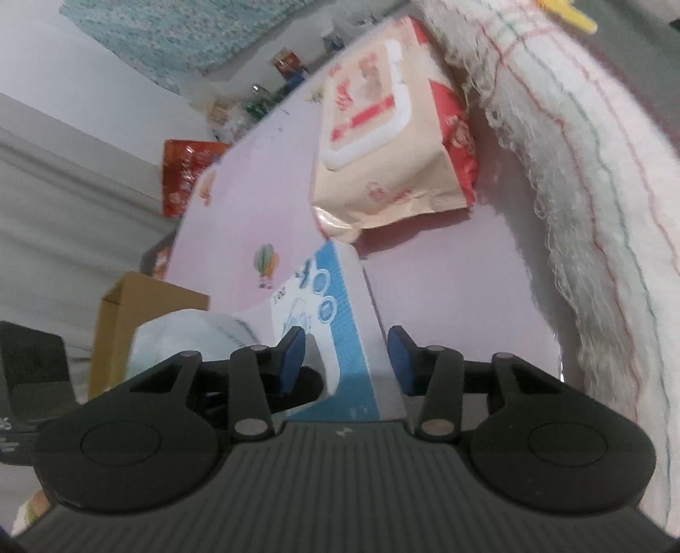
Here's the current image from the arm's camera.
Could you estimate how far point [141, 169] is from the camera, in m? 1.4
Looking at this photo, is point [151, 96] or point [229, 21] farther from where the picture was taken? point [151, 96]
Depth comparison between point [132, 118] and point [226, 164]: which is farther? point [132, 118]
